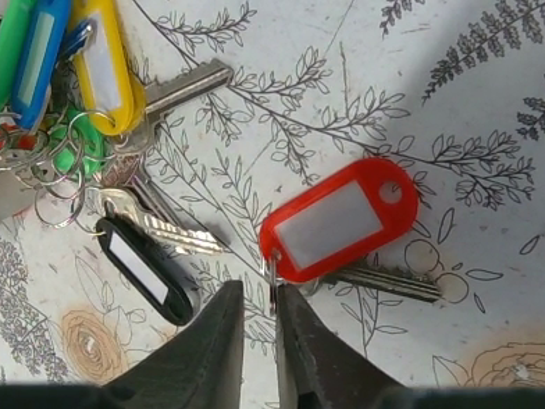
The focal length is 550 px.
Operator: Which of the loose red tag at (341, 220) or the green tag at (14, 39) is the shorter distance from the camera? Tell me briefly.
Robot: Pretty sure it's the loose red tag.
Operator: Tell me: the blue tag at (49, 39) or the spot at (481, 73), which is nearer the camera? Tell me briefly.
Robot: The spot at (481, 73) is closer.
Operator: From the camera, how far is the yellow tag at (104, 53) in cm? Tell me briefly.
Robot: The depth is 16.8 cm.
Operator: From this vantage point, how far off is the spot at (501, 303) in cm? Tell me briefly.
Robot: About 13.0 cm.
